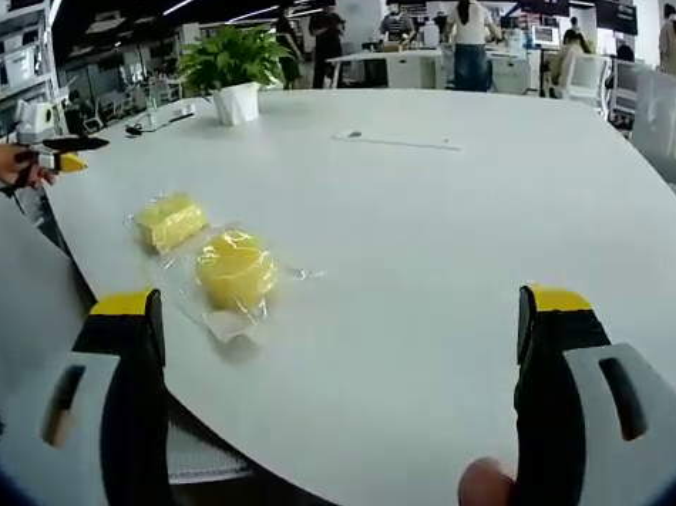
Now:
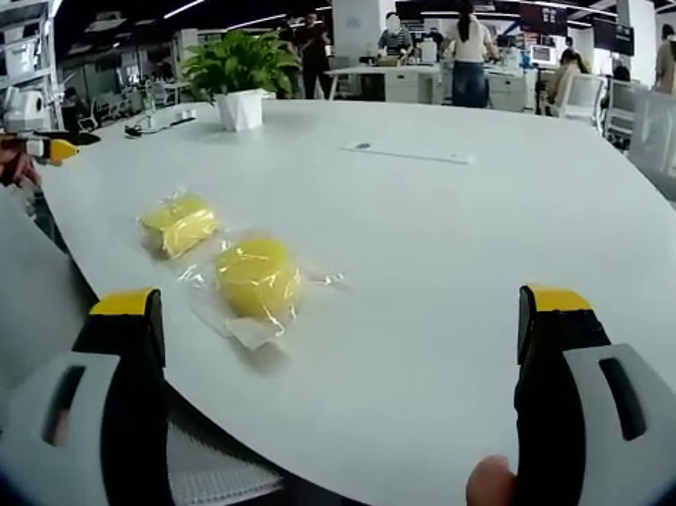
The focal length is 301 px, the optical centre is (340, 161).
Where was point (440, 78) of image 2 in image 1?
[442, 62]
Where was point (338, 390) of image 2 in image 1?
[301, 384]
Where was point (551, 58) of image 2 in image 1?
[554, 39]
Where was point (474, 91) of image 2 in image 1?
[476, 74]
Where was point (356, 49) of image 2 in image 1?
[359, 35]
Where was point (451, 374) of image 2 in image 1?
[417, 374]
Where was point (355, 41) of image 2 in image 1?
[357, 28]
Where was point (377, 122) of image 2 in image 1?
[372, 110]
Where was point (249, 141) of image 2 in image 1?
[245, 135]
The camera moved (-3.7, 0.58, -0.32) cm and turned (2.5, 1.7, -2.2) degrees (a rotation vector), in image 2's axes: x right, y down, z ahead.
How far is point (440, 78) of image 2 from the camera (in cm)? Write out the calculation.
Same point in image 1: (442, 62)
Lens distortion: too large to triangulate
Estimated depth ≈ 332.8 cm
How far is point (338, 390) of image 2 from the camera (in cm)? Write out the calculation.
Same point in image 1: (301, 384)
Lens distortion: too large to triangulate
Estimated depth ≈ 16.5 cm
